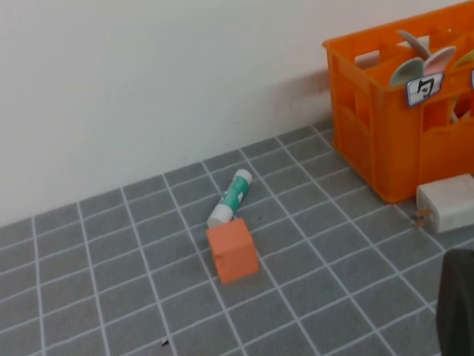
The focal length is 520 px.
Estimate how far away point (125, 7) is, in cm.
53.0
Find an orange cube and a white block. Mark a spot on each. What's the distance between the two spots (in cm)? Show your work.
Orange cube: pixel (230, 242), depth ≈ 46.4 cm
White block: pixel (458, 203), depth ≈ 48.4 cm
Gap across the image ≈ 21.0 cm
Depth gap = 48.4 - 46.4 = 2.0 cm
Total distance = sqrt(gap across the image^2 + depth gap^2) = sqrt(21.0^2 + 2.0^2) = 21.1 cm
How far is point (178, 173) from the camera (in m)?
0.628
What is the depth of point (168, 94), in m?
0.591
